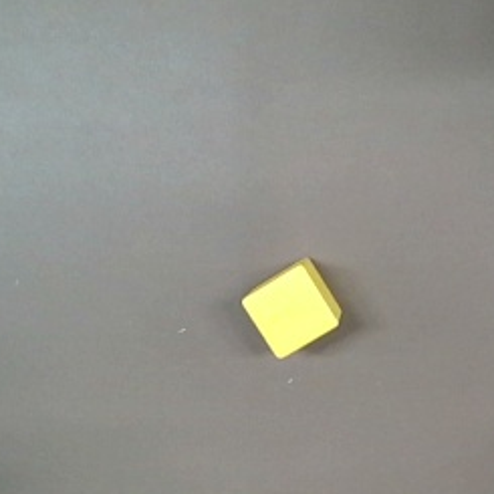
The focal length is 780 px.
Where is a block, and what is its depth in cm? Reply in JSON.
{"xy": [295, 309], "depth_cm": 53.1}
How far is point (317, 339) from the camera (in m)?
0.584
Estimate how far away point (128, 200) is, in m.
0.570
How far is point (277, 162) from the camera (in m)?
0.560
